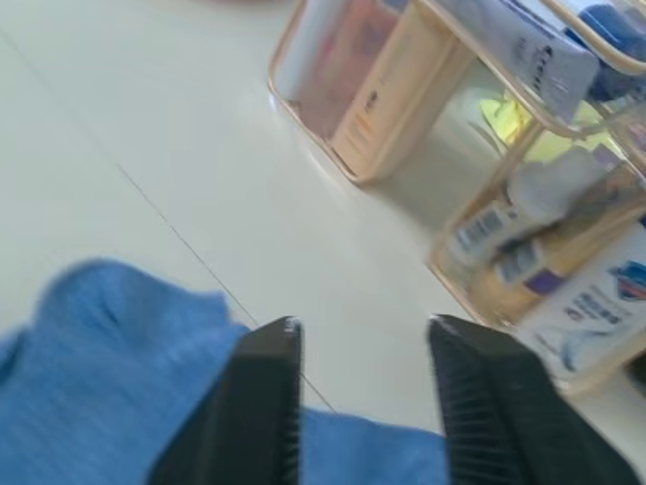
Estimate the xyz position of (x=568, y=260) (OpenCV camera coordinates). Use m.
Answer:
(0.125, 0.010, 0.312)

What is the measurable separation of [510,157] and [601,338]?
105 mm

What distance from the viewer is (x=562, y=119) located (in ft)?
0.858

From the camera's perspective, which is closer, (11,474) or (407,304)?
(11,474)

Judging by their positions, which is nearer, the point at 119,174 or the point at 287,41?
the point at 119,174

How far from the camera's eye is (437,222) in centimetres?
40.4

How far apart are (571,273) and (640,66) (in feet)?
0.363

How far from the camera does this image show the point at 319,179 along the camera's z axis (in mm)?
388

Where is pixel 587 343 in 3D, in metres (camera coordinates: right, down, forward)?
(0.139, 0.053, 0.319)

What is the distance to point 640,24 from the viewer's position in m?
0.264

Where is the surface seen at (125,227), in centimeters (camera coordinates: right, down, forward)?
(-9.6, -0.7, 29.8)

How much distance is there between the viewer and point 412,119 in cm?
35.9

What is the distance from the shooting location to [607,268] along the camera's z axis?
0.298 m

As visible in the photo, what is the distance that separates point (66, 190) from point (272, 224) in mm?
109

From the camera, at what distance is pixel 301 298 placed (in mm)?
315

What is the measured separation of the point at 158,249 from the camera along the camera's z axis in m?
0.297

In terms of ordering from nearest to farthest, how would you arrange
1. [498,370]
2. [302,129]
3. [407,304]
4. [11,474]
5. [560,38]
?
1. [498,370]
2. [11,474]
3. [560,38]
4. [407,304]
5. [302,129]

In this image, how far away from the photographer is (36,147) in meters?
0.309

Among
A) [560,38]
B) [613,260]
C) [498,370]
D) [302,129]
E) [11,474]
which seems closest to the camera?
[498,370]

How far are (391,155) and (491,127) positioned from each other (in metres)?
0.163

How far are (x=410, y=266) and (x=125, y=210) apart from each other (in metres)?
0.166

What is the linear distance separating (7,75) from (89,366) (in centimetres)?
19.4
